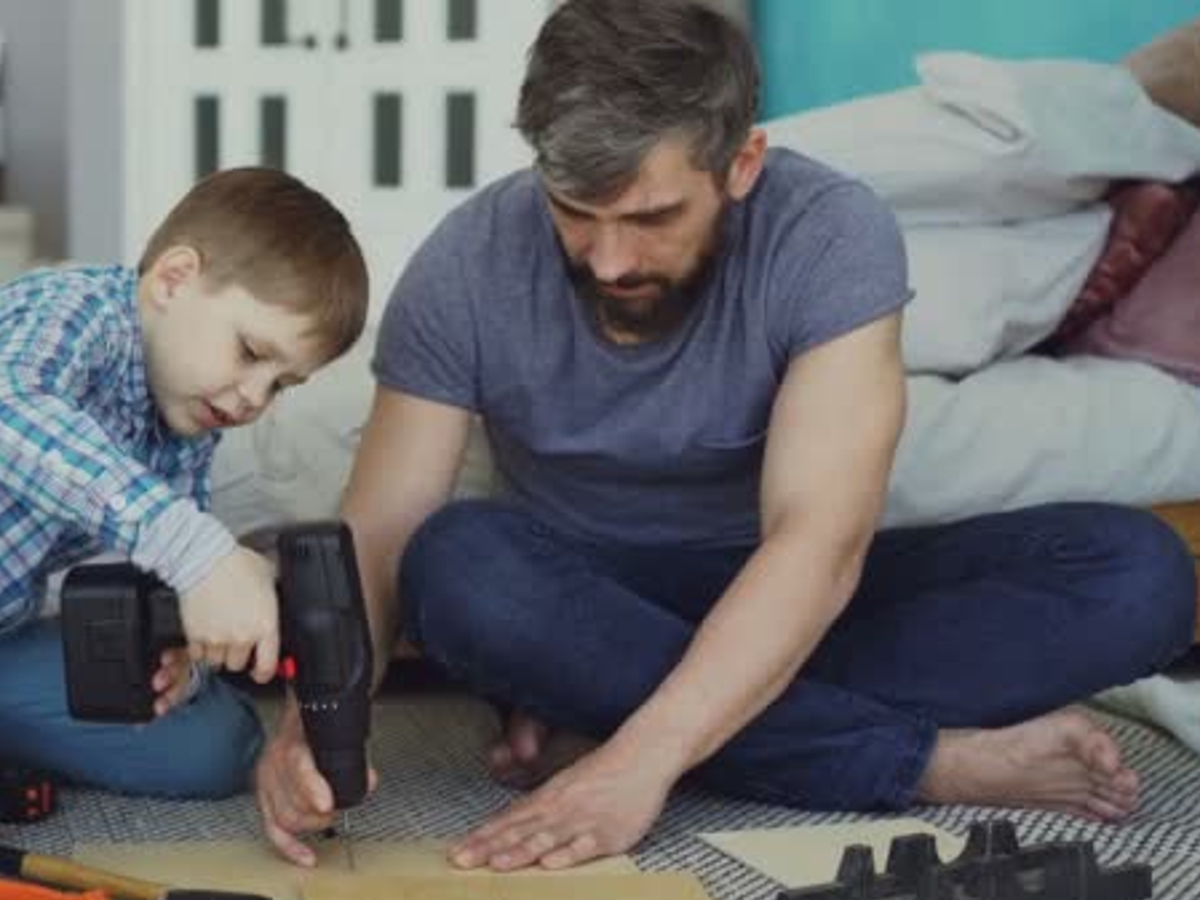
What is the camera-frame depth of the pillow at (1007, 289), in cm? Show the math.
Edge pixels: (904, 232), (1108, 232)
Physical span parallel to the image plane ~ 22.1 cm
Apparent span = 1108 - 904 = 204 px
Focal length ~ 1970 px
Distance = focal length * physical span / apparent span = 1970 * 22.1 / 204 = 213.4 cm
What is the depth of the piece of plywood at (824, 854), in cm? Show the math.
Edge pixels: (720, 853), (962, 836)
Physical span parallel to the image plane ~ 18.3 cm
Apparent span = sqrt((962 - 720)**2 + (853 - 836)**2) = 243 px
Distance = focal length * physical span / apparent span = 1970 * 18.3 / 243 = 148.4 cm
